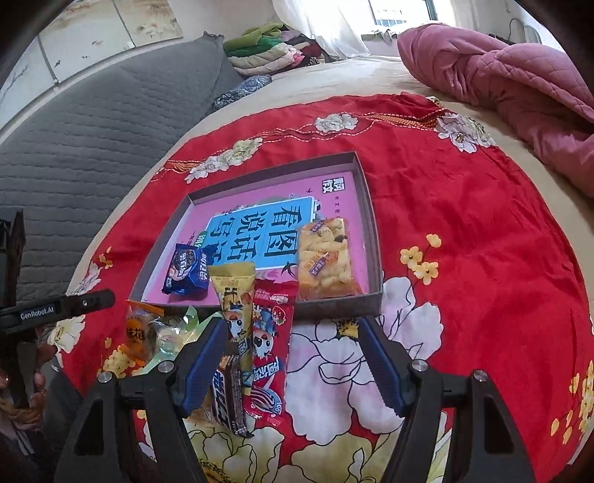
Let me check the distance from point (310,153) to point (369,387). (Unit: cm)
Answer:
Roughly 35.2 cm.
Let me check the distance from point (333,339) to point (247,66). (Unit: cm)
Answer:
Roughly 197.5 cm.
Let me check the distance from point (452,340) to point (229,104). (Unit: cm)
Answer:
Roughly 134.1 cm.
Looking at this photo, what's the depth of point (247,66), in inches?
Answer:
Roughly 50.6 in.
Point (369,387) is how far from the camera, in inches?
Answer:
Roughly 5.6 in.
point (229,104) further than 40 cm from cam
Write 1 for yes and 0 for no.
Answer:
1
